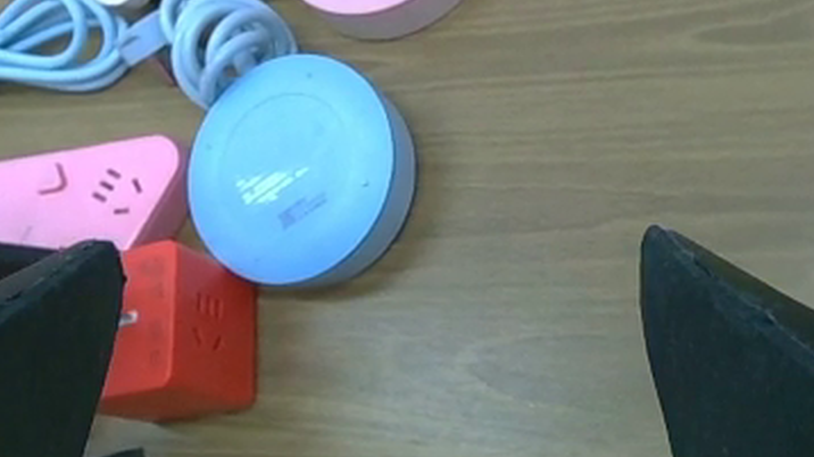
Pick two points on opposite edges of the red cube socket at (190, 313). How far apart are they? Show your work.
True size ≈ 7.0 cm
Endpoints: (175, 418), (200, 254)
Size in pixels = √((200 − 175)² + (418 − 254)²) = 166 px
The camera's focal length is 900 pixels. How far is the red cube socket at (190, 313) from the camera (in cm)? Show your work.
Depth = focal length × true size / size in pixels = 900 × 7.0 / 166 = 38.0 cm
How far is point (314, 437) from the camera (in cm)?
37.2
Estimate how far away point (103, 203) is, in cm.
41.8
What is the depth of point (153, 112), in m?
0.475
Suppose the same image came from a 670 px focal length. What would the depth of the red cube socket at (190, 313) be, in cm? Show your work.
Depth = focal length × true size / size in pixels = 670 × 7.0 / 166 = 28.3 cm
